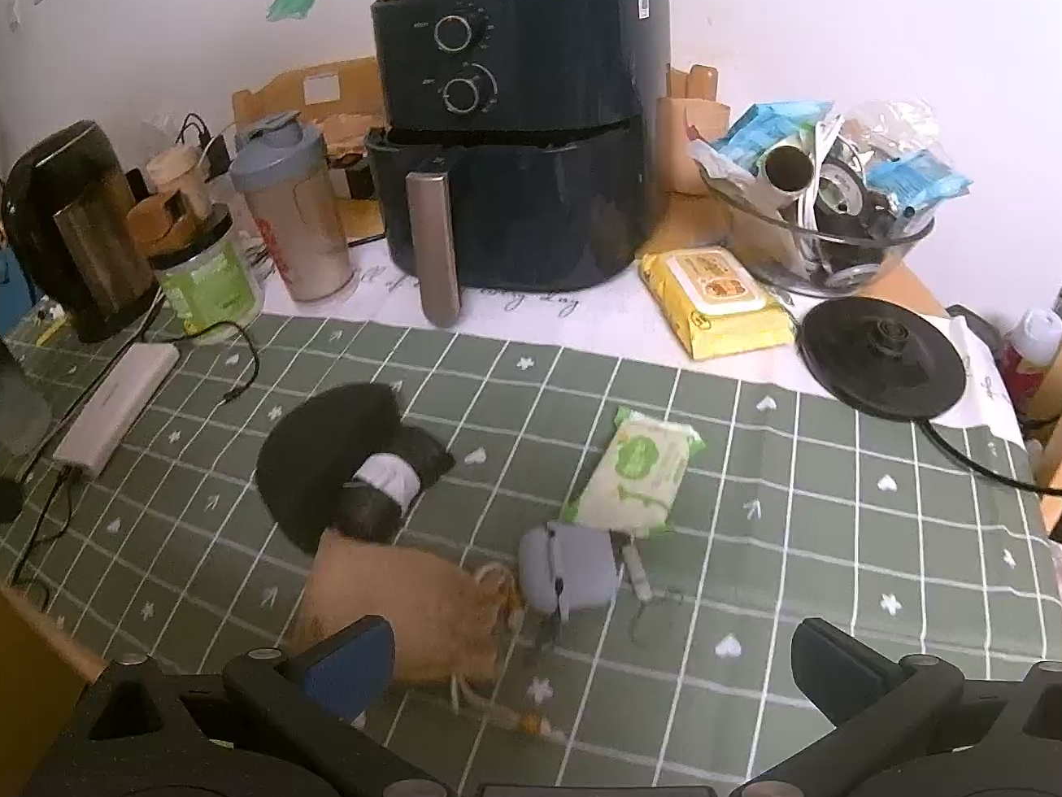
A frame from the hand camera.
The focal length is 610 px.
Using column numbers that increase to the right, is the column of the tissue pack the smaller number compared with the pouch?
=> no
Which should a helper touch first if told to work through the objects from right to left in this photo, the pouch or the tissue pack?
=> the tissue pack
